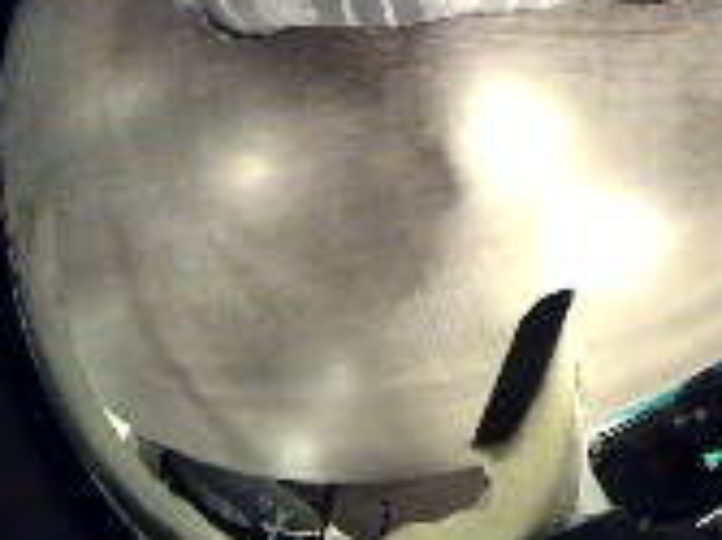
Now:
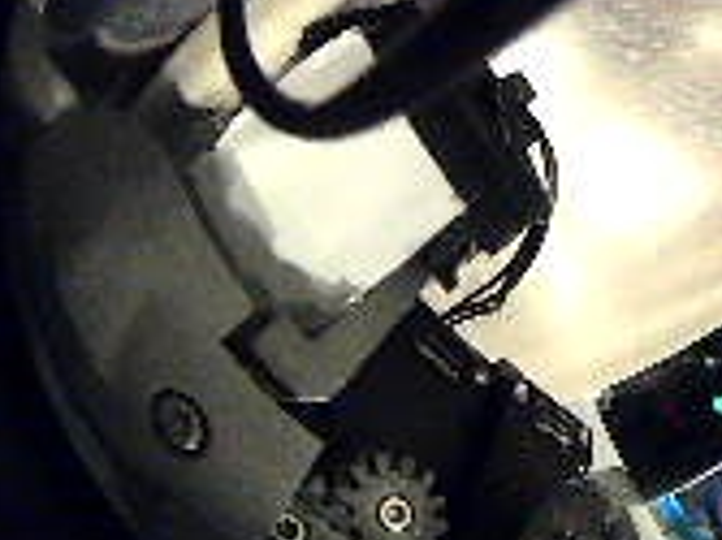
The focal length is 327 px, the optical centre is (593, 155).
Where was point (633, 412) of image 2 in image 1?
[621, 468]
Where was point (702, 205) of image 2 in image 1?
[681, 237]
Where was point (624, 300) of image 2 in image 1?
[612, 326]
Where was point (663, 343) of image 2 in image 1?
[650, 378]
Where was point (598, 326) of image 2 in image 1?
[587, 351]
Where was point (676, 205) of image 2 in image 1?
[657, 235]
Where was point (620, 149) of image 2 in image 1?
[608, 180]
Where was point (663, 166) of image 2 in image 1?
[645, 198]
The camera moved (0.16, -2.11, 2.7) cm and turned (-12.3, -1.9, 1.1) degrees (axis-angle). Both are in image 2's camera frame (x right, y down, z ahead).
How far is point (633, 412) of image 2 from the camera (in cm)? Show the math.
Same point in image 1: (621, 468)
Lens distortion: too large to triangulate
Estimated depth ≈ 40.6 cm
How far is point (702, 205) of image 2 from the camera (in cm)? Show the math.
Same point in image 1: (681, 237)
Lens distortion: small
Without the rotation = (681, 237) rotated by (12.3, 1.9, -1.1) degrees = (691, 164)
Disparity in y = 164 - 205 = -41 px
Pixels from centre = 164 - 155 = 9 px
Depth = (focal length × move down - pixels from centre × move ahead) / disparity = (327 × (-2.11) - 9 × 2.7) / (-41) = (-689.97 - 24.3) / (-41) = -714.27 / (-41) = 17.4 cm
